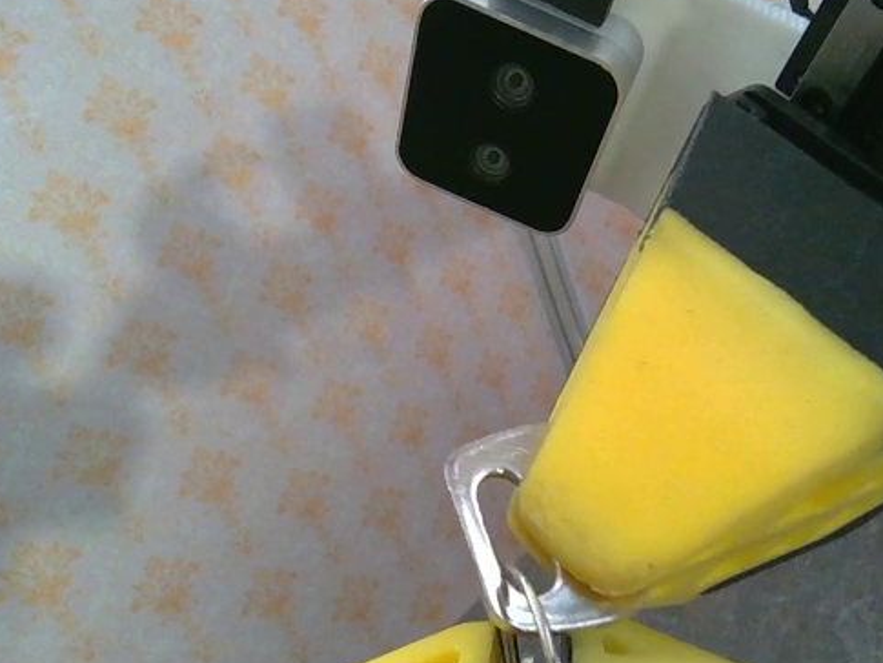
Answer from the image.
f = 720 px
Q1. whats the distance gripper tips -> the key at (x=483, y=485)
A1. That's about 26 mm.

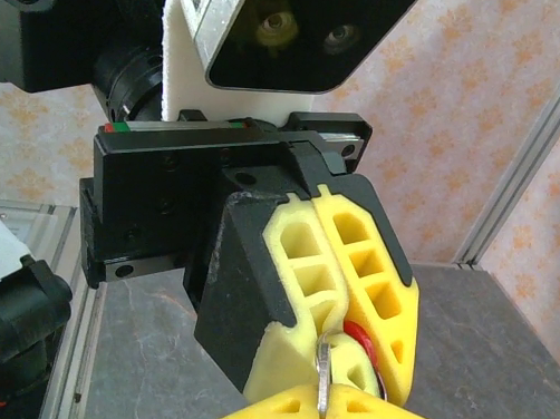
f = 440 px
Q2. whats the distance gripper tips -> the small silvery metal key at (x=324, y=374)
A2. That's about 10 mm.

